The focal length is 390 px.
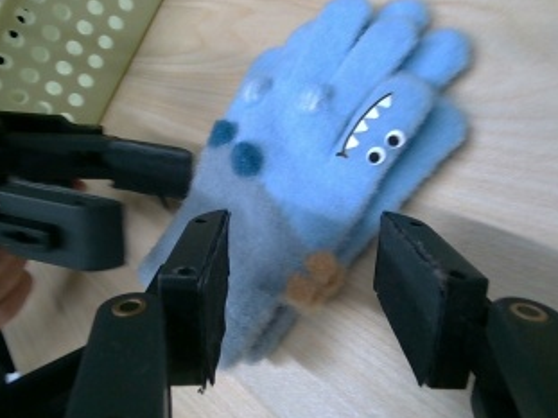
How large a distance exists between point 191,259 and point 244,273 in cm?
5.8

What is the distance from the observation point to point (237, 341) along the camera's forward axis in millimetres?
128

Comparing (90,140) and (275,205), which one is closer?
(275,205)

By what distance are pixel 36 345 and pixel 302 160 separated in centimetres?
22.2

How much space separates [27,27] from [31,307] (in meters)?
0.182

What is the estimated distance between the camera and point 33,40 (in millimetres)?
233

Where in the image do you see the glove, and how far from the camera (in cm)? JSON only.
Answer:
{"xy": [334, 148], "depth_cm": 12.7}

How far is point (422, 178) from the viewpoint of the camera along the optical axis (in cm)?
11.9

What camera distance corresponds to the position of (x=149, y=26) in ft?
0.926

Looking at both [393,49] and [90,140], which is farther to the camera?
[90,140]

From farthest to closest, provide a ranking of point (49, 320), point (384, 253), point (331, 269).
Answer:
point (49, 320), point (331, 269), point (384, 253)

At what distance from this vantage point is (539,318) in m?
0.063

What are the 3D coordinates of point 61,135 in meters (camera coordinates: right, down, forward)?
(-0.103, -0.035, 0.181)

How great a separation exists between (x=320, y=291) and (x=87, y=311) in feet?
0.519

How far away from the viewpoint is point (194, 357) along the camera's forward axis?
72 millimetres

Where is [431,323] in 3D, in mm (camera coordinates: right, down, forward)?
(28, 21, 71)

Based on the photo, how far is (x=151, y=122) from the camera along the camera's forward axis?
9.40 inches

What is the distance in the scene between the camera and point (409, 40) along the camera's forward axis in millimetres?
131
